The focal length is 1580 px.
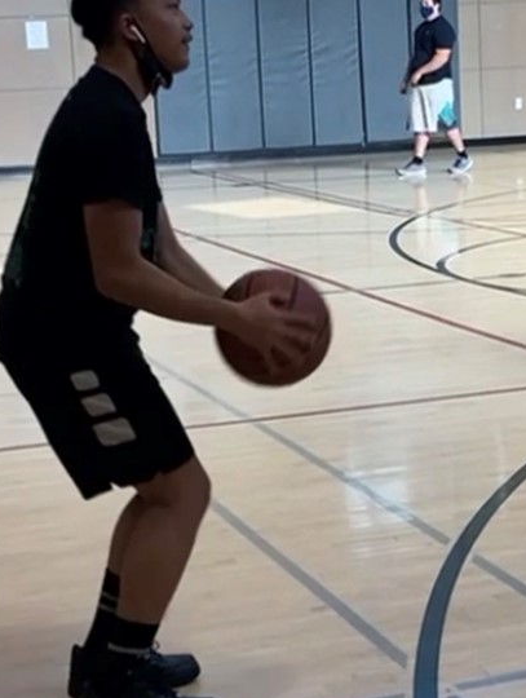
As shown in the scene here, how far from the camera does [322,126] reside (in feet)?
66.2

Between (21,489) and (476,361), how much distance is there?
96.5 inches

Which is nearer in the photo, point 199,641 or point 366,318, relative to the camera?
point 199,641

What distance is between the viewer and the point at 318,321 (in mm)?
3444

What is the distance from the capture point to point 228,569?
4473 mm

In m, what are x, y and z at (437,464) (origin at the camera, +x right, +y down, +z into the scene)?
(0.60, 0.40, 5.42)

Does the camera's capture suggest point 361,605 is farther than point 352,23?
No

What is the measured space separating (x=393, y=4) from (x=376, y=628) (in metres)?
17.1

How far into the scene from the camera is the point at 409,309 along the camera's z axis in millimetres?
8524

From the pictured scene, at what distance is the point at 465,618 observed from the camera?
397cm

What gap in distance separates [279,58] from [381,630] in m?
16.6

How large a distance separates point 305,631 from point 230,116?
53.8ft

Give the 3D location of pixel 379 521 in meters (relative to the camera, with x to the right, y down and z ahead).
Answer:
(0.35, 0.53, 4.82)

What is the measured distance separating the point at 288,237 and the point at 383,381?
210 inches

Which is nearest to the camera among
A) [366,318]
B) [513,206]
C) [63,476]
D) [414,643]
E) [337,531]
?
[414,643]

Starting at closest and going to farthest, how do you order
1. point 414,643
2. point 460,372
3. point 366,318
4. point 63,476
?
1. point 414,643
2. point 63,476
3. point 460,372
4. point 366,318

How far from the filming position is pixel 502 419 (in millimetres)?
5999

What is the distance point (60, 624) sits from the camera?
13.6 feet

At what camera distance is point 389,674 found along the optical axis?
3.66 metres

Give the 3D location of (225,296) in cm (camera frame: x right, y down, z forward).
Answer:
(-8, -11, 345)

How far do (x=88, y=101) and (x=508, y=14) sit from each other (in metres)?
18.4

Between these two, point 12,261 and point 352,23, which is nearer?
point 12,261

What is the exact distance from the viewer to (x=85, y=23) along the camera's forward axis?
331 centimetres
